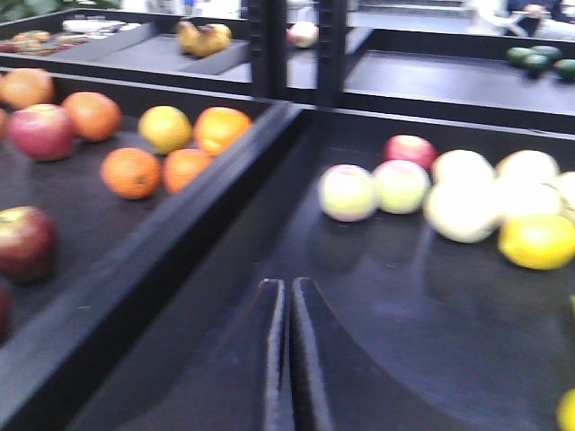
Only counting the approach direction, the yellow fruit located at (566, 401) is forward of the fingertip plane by 16 centimetres.
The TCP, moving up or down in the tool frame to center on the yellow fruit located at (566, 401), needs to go 20 centimetres down.
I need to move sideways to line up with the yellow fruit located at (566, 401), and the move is 22 centimetres to the right.
